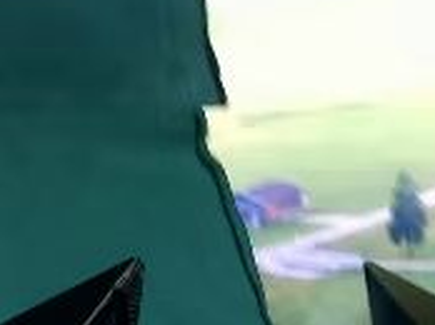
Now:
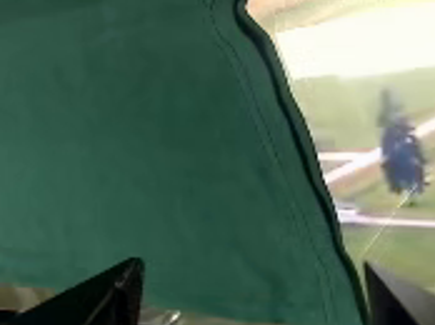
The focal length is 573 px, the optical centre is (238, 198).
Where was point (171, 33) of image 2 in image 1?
[119, 145]
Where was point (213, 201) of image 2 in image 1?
[147, 276]
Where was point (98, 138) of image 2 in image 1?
[22, 222]
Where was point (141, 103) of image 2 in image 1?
[78, 197]
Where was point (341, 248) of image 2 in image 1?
[264, 312]
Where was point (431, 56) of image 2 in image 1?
[353, 188]
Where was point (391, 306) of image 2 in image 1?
on the gripper
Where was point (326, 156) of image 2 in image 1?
[259, 247]
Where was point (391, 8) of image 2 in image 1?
[326, 153]
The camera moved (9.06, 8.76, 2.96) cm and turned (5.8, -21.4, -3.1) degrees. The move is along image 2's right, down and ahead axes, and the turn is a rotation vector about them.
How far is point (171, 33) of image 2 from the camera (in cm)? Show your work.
In image 1: (119, 145)
Lens distortion: small
Corrected for the turn = (119, 145) rotated by (-5.8, 21.4, 3.1) degrees = (337, 203)
Shift in y = 203 - 33 = 170 px
Pixels from centre = 203 - 198 = 5 px
Depth = (focal length * move down - pixels from centre * move ahead) / shift = (573 * 8.76 - 5 * 2.96) / 170 = (5019.48 - 14.8) / 170 = 5004.68 / 170 = 29.4 cm
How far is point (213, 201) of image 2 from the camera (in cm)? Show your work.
In image 1: (147, 276)
Lens distortion: small
Corrected for the turn = (147, 276) rotated by (-5.8, 21.4, 3.1) degrees = (358, 339)
Shift in x = 358 - 213 = 145 px
Pixels from centre = 358 - 238 = 120 px
Depth = (focal length * move right - pixels from centre * move ahead) / shift = (573 * 9.06 - 120 * 2.96) / 145 = (5191.38 - 355.2) / 145 = 4836.18 / 145 = 33.4 cm
